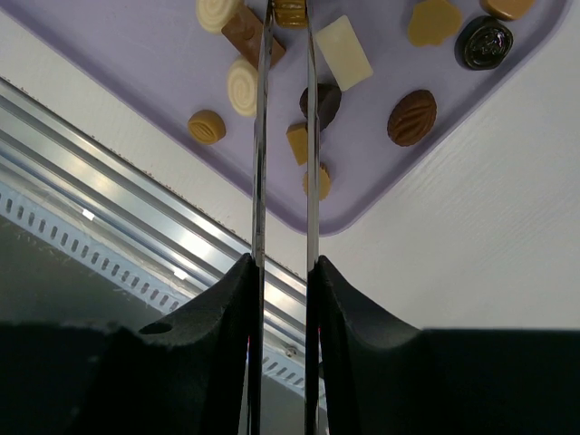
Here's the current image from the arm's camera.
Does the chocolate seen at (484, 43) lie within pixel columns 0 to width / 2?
no
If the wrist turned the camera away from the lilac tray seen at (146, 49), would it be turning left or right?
right
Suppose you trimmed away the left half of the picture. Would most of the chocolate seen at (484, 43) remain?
yes
